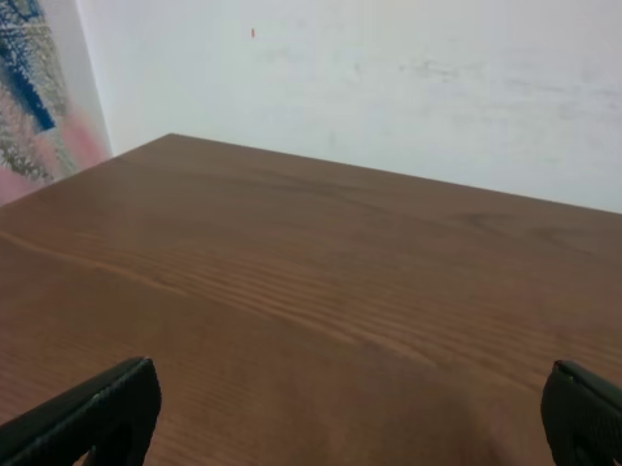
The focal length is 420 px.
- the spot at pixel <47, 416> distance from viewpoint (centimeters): 7
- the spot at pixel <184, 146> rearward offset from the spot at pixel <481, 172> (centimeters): 10
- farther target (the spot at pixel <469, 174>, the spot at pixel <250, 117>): spot at pixel <250, 117>
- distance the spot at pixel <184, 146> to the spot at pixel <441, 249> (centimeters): 46
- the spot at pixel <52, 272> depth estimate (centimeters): 42
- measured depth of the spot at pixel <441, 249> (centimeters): 45
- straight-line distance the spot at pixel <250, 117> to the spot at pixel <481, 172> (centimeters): 39
